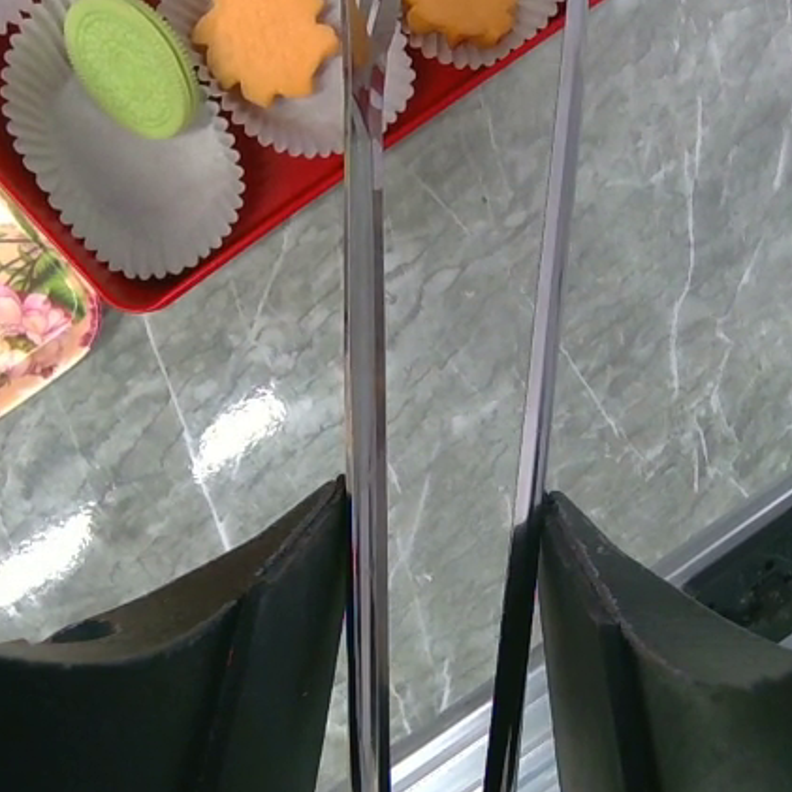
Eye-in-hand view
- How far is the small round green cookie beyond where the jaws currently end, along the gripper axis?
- Approx. 143 mm
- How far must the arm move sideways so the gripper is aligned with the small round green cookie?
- Left: 102 mm
